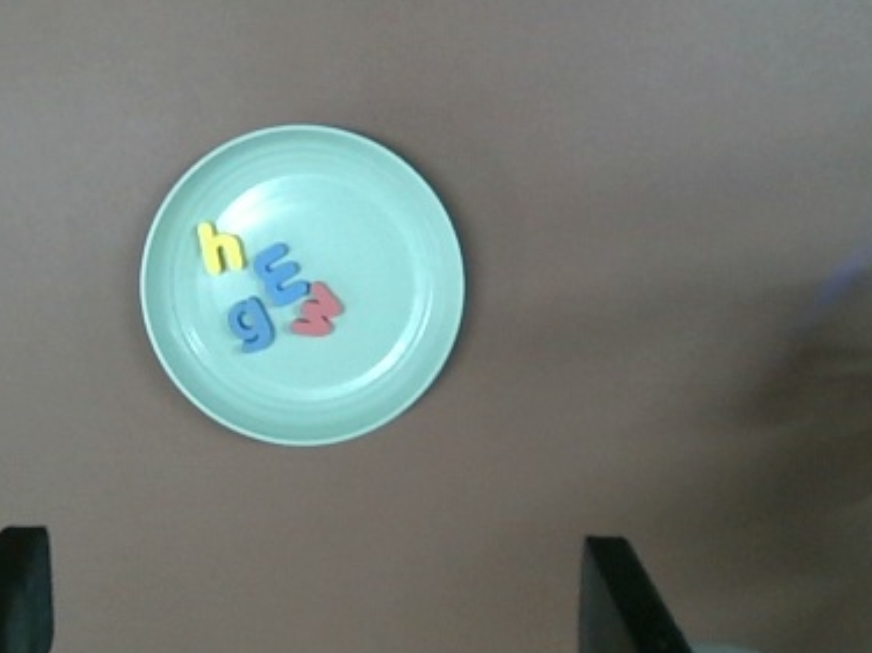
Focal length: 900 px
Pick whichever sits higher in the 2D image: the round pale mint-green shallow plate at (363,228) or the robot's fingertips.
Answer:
the round pale mint-green shallow plate at (363,228)
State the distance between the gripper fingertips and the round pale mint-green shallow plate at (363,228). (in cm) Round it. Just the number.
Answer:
42
